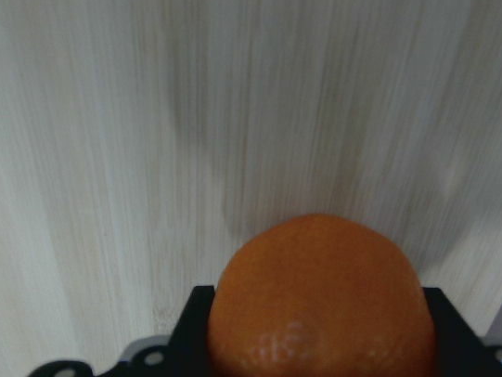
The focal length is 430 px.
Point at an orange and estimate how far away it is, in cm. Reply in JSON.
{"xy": [319, 298], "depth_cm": 11.6}
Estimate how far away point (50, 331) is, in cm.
21.3
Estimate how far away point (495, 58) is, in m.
0.136
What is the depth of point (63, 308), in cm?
20.3
